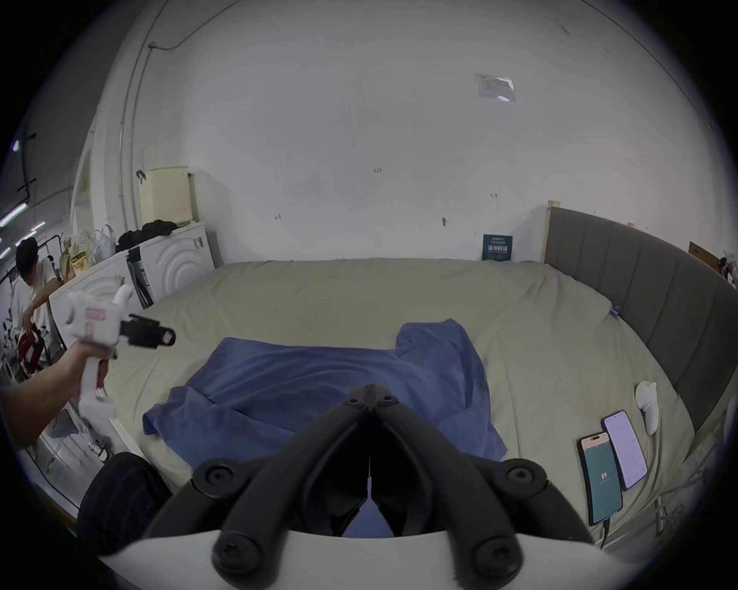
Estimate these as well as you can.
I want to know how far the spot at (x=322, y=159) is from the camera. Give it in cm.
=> 104 centimetres.
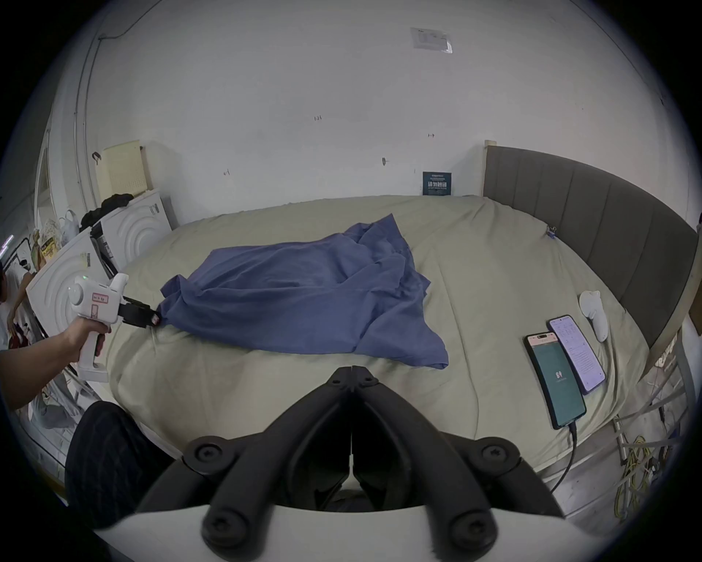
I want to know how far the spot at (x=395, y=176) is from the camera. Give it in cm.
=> 107 centimetres.
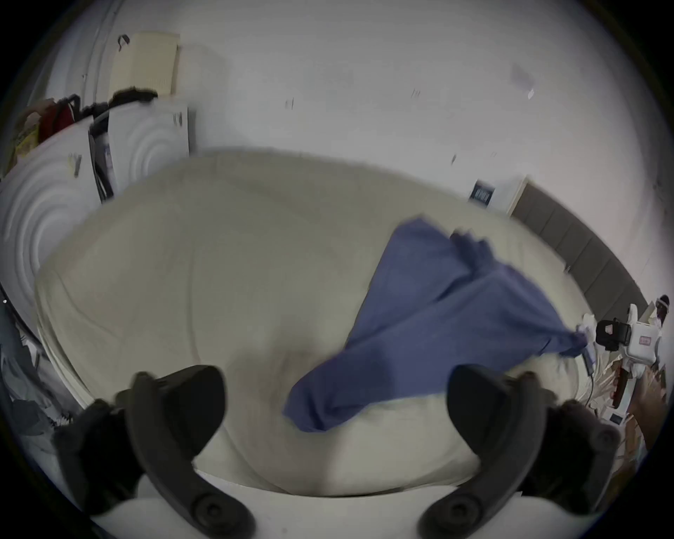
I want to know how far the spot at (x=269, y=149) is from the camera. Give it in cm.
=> 99 centimetres.
